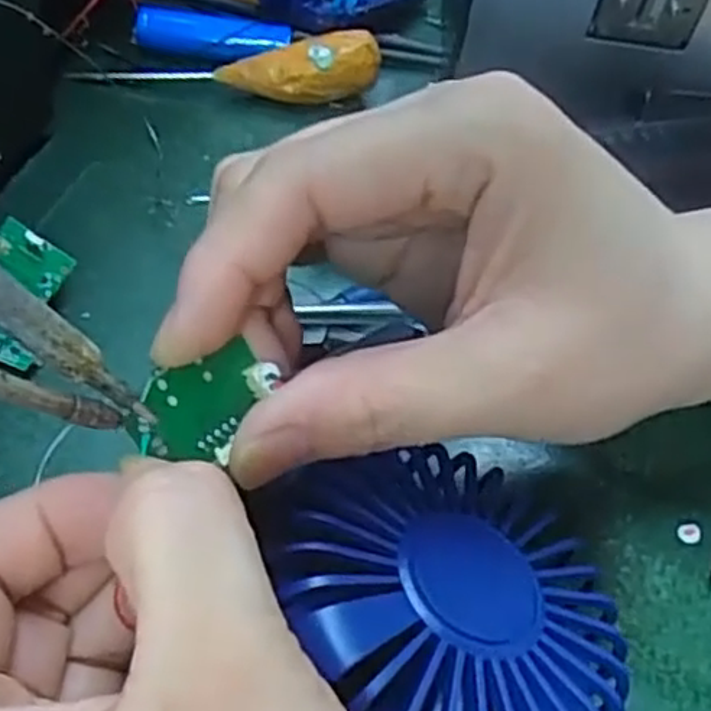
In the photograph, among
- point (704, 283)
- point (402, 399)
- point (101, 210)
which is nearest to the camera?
point (402, 399)

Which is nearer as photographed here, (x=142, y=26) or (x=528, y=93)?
(x=528, y=93)

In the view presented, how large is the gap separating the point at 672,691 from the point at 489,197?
5.66 inches

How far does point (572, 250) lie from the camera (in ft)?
0.592

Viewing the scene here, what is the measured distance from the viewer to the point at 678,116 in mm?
331

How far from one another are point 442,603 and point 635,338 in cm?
6.7

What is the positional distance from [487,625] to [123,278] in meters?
0.174

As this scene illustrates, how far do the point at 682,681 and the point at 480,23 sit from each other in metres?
0.234

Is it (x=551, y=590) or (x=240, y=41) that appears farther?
(x=240, y=41)

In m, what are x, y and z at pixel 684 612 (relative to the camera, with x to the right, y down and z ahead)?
(0.089, 0.069, 0.257)

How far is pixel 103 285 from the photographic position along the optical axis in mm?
298

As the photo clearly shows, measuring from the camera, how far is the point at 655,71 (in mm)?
351

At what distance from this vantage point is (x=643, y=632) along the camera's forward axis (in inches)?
9.95

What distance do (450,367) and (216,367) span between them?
0.155 ft

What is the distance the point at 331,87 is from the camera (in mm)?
357

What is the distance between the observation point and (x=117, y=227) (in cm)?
31.6

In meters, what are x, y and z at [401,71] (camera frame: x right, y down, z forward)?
(0.020, -0.124, 0.388)

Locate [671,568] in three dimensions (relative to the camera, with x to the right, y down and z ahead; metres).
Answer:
(0.087, 0.058, 0.261)

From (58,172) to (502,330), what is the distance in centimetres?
21.2

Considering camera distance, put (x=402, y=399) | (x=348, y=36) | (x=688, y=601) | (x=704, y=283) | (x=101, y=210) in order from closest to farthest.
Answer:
(x=402, y=399) → (x=704, y=283) → (x=688, y=601) → (x=101, y=210) → (x=348, y=36)

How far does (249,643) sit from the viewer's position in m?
0.131

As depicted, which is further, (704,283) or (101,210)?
(101,210)

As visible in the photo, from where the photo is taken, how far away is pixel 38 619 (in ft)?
0.557
